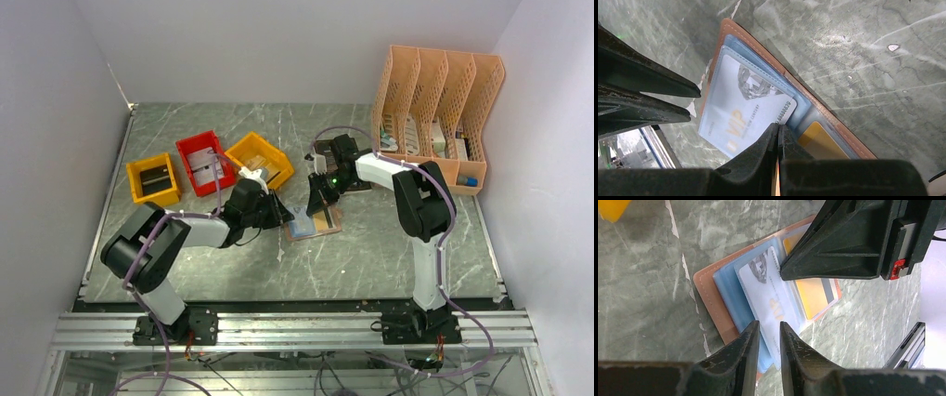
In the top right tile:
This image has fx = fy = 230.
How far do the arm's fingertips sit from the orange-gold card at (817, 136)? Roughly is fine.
0.03m, roughly.

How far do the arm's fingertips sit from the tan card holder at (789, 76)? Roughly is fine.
0.03m, roughly.

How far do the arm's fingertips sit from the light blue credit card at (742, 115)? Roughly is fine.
0.03m, roughly.

